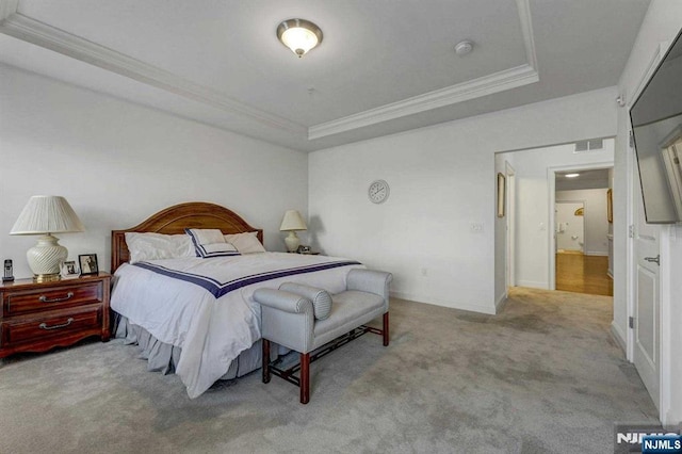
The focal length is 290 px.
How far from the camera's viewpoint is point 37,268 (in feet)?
8.26

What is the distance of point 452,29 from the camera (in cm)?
228

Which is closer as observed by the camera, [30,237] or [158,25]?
[158,25]

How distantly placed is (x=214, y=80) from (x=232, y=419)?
10.1 feet

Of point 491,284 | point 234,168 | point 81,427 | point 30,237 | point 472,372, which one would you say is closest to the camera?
point 81,427

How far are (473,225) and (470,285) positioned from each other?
0.78 meters

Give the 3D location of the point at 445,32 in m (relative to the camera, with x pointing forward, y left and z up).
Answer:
(2.32, -0.84, 1.56)

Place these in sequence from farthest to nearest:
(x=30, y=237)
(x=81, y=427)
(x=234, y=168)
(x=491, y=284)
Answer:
(x=234, y=168) → (x=491, y=284) → (x=30, y=237) → (x=81, y=427)

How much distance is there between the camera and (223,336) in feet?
6.23

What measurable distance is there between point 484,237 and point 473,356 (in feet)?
5.61

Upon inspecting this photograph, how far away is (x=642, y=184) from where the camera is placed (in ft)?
5.49

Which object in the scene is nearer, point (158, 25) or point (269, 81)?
point (158, 25)

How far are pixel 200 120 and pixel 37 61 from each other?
5.08ft

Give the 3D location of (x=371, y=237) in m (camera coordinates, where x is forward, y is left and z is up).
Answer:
(4.74, -0.50, -0.17)

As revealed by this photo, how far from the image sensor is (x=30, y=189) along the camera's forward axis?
2721 millimetres

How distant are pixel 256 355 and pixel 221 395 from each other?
1.15 ft

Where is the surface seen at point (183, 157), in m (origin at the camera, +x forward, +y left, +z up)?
(3.81, 2.07, 0.92)

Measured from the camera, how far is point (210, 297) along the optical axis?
6.32 feet

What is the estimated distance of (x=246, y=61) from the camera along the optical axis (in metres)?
2.71

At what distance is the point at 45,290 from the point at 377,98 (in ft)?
12.5

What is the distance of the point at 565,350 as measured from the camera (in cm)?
258

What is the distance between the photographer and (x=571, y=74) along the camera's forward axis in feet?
8.93

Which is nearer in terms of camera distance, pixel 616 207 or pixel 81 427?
pixel 81 427
